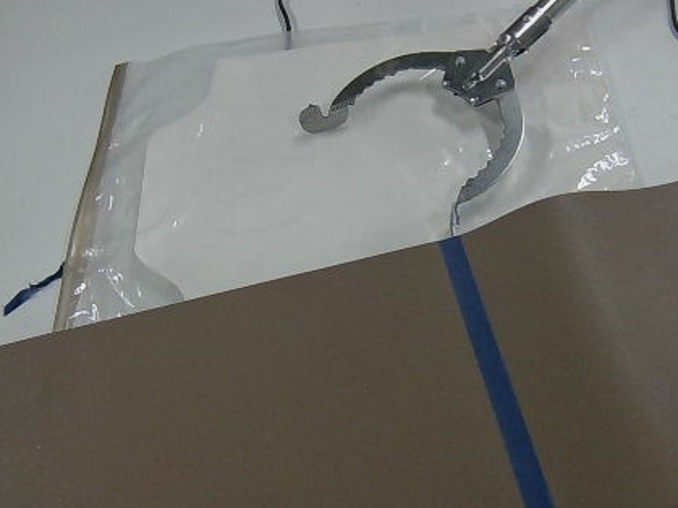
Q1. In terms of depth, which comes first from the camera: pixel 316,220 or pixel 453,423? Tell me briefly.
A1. Pixel 453,423 is closest.

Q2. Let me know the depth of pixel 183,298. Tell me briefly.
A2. Pixel 183,298 sits about 46.9 cm away.

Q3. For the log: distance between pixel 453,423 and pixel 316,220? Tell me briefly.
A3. The distance is about 22.5 cm.

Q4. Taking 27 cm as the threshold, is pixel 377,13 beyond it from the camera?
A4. Yes

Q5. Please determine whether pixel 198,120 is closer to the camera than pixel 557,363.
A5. No

